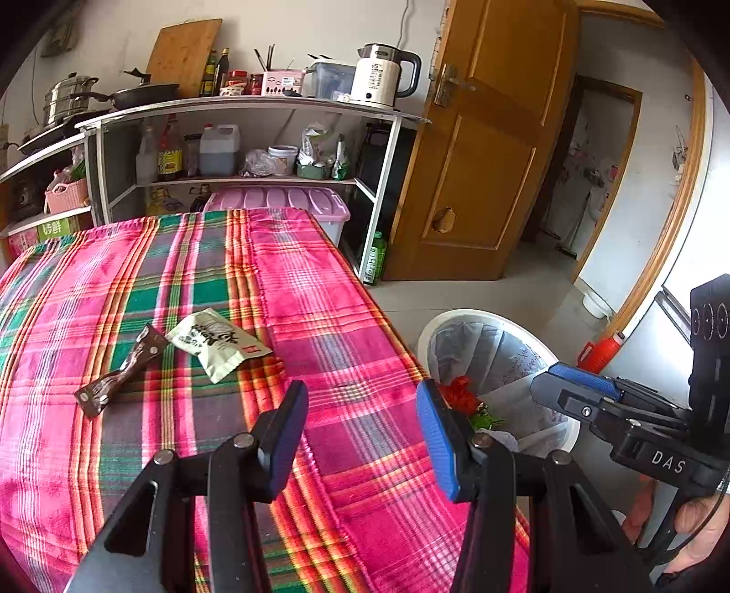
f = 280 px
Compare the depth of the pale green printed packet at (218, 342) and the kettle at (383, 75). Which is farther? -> The kettle.
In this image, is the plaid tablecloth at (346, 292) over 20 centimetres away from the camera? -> Yes.
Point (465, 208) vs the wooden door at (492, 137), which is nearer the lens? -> The wooden door at (492, 137).
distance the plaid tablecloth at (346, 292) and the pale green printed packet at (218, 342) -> 14.0 centimetres.
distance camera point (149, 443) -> 12.5 centimetres.
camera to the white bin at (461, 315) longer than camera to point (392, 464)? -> Yes.
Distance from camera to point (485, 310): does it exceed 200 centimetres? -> No.
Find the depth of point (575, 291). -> 186.1 centimetres.
